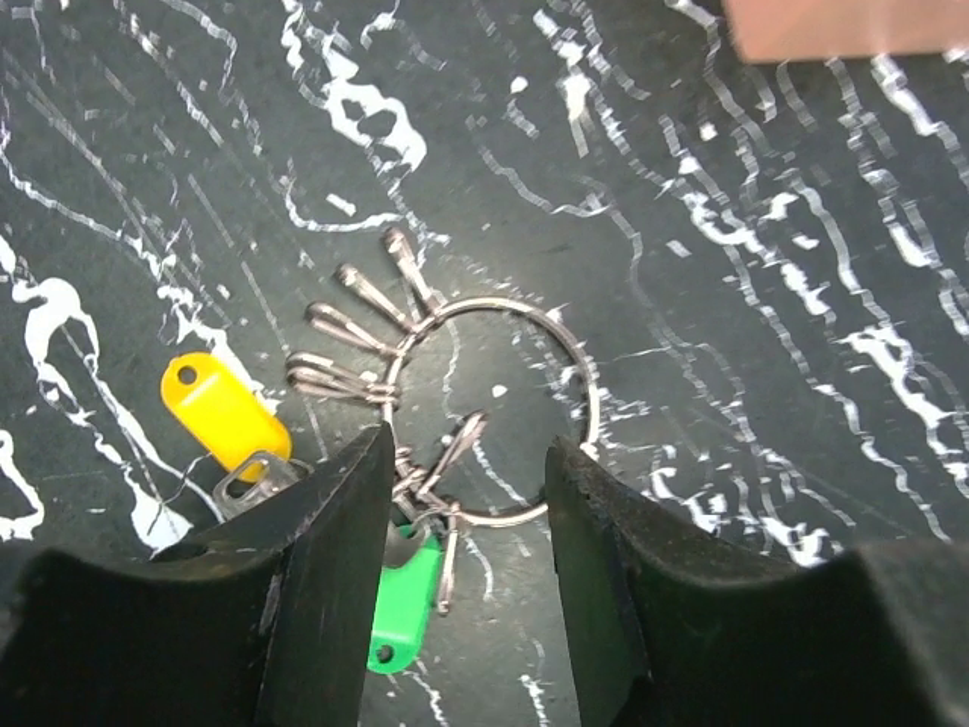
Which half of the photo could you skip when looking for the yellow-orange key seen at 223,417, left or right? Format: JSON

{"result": "right"}

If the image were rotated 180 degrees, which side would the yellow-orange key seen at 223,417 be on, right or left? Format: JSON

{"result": "right"}

